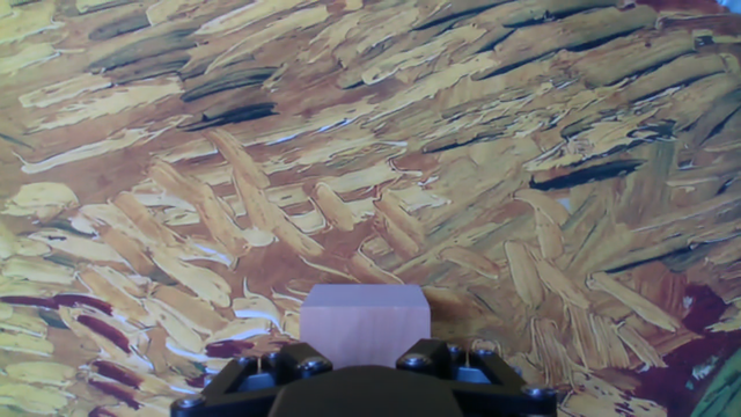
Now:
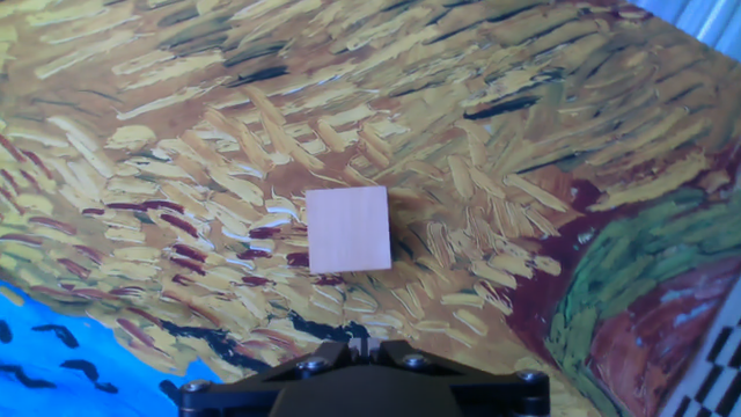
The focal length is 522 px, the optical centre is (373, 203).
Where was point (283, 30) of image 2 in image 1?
[270, 52]
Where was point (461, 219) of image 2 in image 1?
[523, 338]
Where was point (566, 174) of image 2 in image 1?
[678, 276]
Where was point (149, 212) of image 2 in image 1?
[62, 311]
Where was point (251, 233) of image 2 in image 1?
[209, 348]
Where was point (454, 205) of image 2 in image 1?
[513, 316]
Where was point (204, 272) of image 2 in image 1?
[137, 404]
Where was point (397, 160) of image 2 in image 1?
[431, 246]
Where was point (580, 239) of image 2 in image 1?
[696, 373]
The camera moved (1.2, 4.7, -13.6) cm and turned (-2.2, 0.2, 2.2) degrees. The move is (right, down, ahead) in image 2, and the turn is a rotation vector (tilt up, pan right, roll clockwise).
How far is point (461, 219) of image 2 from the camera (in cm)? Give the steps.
Match in image 1: (523, 338)
Lens distortion: small
Without the rotation = (523, 338) rotated by (2.2, -0.2, -2.2) degrees = (524, 311)
Shift in y = 311 − 219 = 92 px
Pixels from centre = 311 − 203 = 108 px
Depth = (focal length × move down − pixels from centre × move ahead) ÷ shift = (522 × 4.7 − 108 × (-13.6)) ÷ 92 = (2453.4 − (-1468.8)) ÷ 92 = 3922.2 ÷ 92 = 42.6 cm
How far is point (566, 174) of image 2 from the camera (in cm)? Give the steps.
Match in image 1: (678, 276)
Lens distortion: small
Without the rotation = (678, 276) rotated by (2.2, -0.2, -2.2) degrees = (676, 244)
Shift in x = 676 − 566 = 110 px
Pixels from centre = 676 − 373 = 303 px
Depth = (focal length × move right − pixels from centre × move ahead) ÷ shift = (522 × 1.2 − 303 × (-13.6)) ÷ 110 = (626.4 − (-4120.8)) ÷ 110 = 4747.2 ÷ 110 = 43.2 cm
